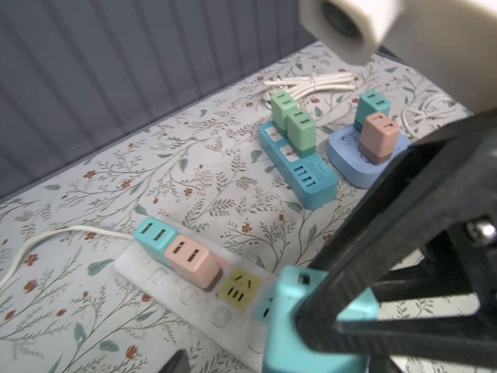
For an observer opposite the camera and looking at it, does the teal adapter near (153,235) appear to the right of the teal plug?
(A) yes
(B) no
A
In image coordinates where x increases rightward, what sign, negative or positive, does the horizontal displacement from the yellow socket to the teal adapter near (153,235) have?
(A) negative
(B) positive
A
After turning the picture upside down, would the teal adapter near (153,235) end up nearer the bottom edge than the teal plug?
(A) no
(B) yes
B
Which of the teal plug or the teal adapter near (153,235) could the wrist camera touch with a longer straight move?
(A) the teal adapter
(B) the teal plug
A
If this image were projected onto a thin screen and watched from in front of the screen, would the yellow socket appear to the right or left of the pale blue block near (357,170)?
(A) right
(B) left
B
If a pointer landed on the darker blue strip when it was meant for the pink adapter near (192,262), which direction would correct it, left or right?
(A) right
(B) left
B
